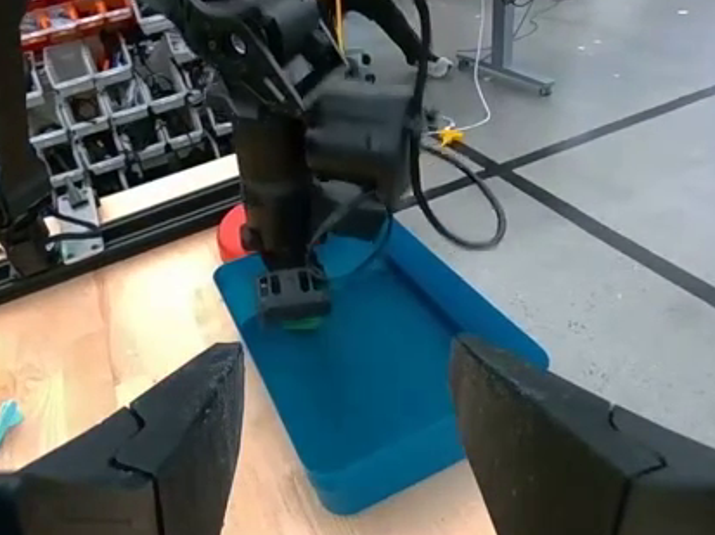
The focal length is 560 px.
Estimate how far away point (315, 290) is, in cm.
40.8
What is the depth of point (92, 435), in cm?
6.6
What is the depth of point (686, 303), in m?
1.573
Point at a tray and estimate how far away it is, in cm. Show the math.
Position in the image: (355, 371)
Endpoints: (272, 397), (482, 296)
Span in the image = √((482 - 272)² + (397 - 296)²) = 233 px
True span ≈ 19.6 cm
Depth = focal length · true span / span in the image = 560 · 19.6 / 233 = 47.1 cm
